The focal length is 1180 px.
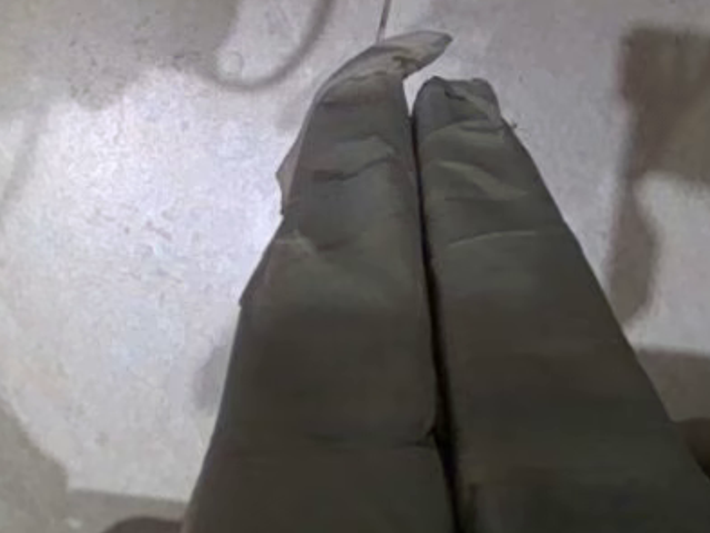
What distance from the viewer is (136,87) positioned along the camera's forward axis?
0.739 meters

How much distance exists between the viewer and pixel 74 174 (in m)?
0.753

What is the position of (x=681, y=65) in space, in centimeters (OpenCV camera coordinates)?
(20.0, -12.5, 72.9)

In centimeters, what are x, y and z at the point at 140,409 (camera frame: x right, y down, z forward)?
(-14.6, 9.4, 78.8)

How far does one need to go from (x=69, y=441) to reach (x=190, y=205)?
0.185 metres

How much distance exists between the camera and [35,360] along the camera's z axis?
2.562 feet

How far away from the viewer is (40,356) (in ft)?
2.559

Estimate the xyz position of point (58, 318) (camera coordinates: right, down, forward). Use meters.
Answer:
(-0.199, 0.034, 0.774)

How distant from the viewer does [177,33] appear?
2.398 ft

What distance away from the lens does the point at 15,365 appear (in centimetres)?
78.2

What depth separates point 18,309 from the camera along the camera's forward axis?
773mm

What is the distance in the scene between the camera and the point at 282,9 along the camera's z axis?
0.724 m

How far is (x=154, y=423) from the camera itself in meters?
0.790
